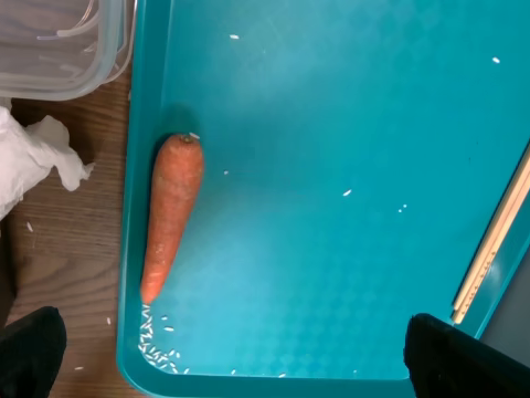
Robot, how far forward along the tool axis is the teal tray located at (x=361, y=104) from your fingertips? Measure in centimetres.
16.4 centimetres
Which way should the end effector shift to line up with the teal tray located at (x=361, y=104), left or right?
right
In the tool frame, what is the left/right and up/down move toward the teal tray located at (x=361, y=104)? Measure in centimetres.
right by 8.1 centimetres, then up by 2.6 centimetres
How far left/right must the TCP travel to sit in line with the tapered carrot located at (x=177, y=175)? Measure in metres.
left by 0.033 metres
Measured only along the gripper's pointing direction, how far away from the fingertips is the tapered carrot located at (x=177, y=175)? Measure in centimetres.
12.3 centimetres
